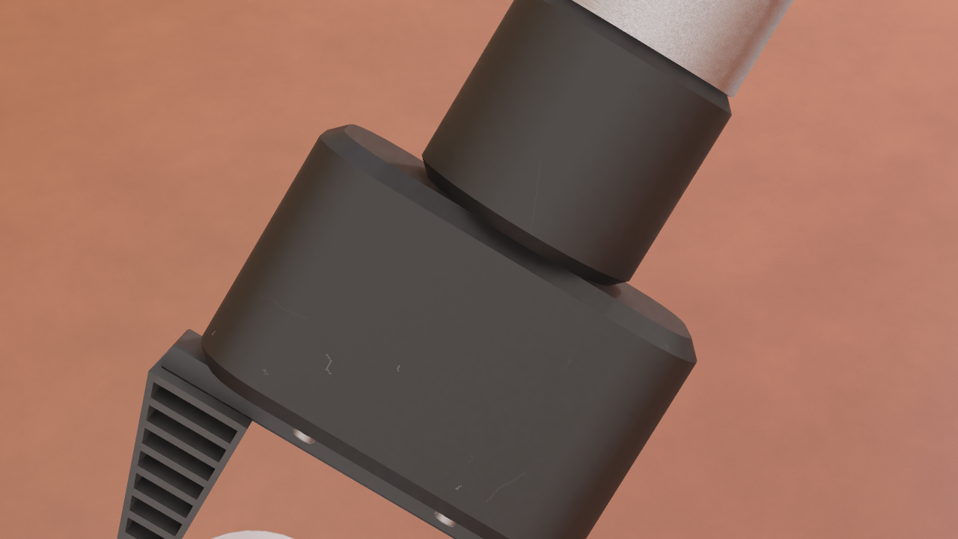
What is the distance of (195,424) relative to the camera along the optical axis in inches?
15.97

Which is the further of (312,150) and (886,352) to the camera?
(886,352)

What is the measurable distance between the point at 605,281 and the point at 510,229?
0.083 ft

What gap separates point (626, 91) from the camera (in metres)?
0.384

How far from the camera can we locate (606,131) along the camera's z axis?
0.386 meters

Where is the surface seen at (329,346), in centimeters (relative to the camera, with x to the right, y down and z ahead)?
(-3.0, 1.5, 39.5)

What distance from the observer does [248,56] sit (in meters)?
1.148

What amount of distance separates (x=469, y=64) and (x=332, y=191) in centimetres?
75.1

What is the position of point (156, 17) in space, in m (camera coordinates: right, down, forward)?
(-0.195, -0.152, 1.184)

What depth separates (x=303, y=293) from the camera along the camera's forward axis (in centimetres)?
39.3

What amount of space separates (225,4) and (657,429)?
0.446 m

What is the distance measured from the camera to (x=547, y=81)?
387 millimetres

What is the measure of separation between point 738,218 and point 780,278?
0.168ft

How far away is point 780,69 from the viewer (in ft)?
3.684

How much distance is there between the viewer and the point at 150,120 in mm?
1099

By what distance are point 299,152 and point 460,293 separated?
0.689 meters

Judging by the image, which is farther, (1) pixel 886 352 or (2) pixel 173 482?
(1) pixel 886 352

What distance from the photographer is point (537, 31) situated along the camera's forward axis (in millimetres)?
391

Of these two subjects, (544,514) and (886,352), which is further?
(886,352)

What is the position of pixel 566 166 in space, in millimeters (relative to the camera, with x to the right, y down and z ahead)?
(17, -20, 386)

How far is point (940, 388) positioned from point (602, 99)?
56.9 cm
